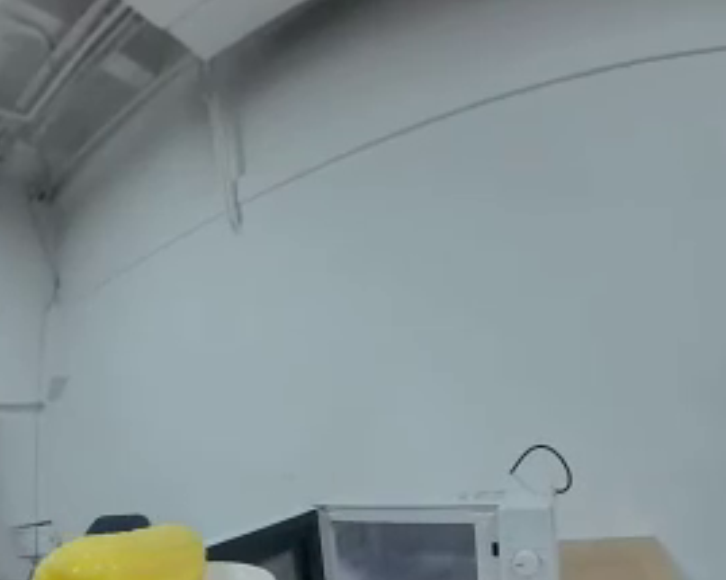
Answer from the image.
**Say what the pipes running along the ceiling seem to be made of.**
Probably metal or plastic

**how far away is pixel 85,241 from pixel 481,311
[metres] Round it.**
2.3 m

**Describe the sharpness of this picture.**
The picture is rather soft and blurry, with little fine detail.

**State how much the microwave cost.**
Can't tell from the photo

**i need the depth for the microwave near 416,559
[metres] Round it.**
0.6 m

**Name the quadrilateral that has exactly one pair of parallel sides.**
It is called a trapezoid, or a trapezium in British English.

**How far off is pixel 49,308 from the microwave near 416,559? [metres] Round it.**
2.7 m

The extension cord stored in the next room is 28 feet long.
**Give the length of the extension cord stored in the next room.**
The extension cord is 28 feet long.

